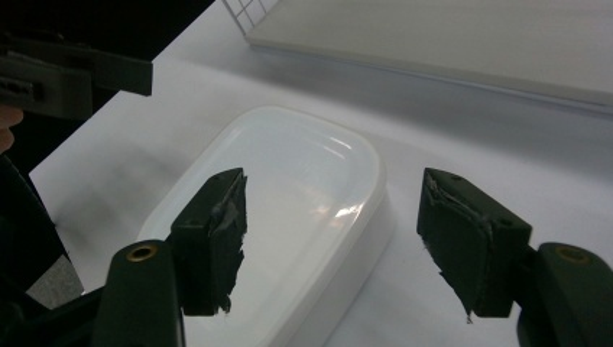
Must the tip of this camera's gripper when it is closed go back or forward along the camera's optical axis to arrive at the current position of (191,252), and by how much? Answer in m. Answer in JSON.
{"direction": "back", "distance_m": 0.044}

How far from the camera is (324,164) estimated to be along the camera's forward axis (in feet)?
0.507

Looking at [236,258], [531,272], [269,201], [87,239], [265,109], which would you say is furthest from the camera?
[87,239]

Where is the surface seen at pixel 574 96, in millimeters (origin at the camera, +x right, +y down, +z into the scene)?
(155, -45, 180)

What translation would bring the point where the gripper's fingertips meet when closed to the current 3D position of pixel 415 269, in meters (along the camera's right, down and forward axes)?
(0.053, 0.048, 0.063)

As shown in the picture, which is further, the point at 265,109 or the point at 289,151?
the point at 265,109

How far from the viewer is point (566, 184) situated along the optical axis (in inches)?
6.61

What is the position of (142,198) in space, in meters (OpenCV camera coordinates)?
(-0.158, 0.025, 0.302)

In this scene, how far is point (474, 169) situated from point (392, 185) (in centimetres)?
5.0

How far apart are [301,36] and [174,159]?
0.178 m

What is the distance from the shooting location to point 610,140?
170 mm

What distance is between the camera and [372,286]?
0.591ft

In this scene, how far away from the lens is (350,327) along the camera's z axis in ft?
0.569

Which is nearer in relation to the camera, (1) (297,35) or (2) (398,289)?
(2) (398,289)

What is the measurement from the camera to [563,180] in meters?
0.170

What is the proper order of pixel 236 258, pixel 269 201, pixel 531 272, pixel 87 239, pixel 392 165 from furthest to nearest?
1. pixel 87 239
2. pixel 392 165
3. pixel 269 201
4. pixel 236 258
5. pixel 531 272

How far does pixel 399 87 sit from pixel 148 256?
230 mm

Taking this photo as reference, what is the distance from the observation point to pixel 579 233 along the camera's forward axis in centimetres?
15.5

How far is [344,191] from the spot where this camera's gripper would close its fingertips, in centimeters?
3.1

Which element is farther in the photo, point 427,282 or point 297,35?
point 297,35

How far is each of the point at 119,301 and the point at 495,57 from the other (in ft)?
0.804

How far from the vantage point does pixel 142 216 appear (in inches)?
11.36

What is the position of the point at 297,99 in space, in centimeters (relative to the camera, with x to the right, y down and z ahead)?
(-0.8, -6.9, 29.2)

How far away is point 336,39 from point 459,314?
0.241 m

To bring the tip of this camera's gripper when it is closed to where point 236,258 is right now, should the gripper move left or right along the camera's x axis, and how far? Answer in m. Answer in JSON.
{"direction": "left", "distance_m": 0.028}

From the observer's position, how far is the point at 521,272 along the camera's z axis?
0.065 metres

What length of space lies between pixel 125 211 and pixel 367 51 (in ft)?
0.883
